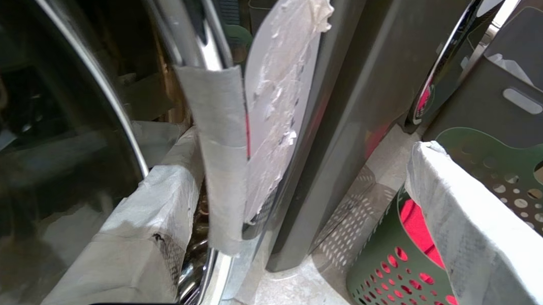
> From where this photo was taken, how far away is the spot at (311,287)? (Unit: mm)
Somewhere near 634 millimetres.
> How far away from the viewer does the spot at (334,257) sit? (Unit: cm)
Around 67.7 centimetres.
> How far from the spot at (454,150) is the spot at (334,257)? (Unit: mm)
~312 millimetres
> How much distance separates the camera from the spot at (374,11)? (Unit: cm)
The depth is 20.5 centimetres.
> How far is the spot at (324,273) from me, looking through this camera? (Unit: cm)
65.4 centimetres from the camera.
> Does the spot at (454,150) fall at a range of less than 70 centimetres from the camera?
Yes.
